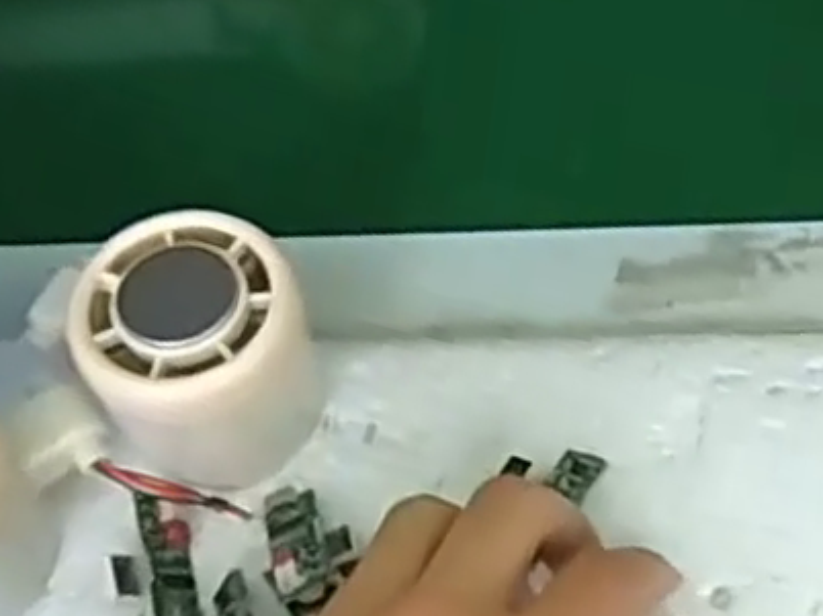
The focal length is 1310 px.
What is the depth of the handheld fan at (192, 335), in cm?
34.2
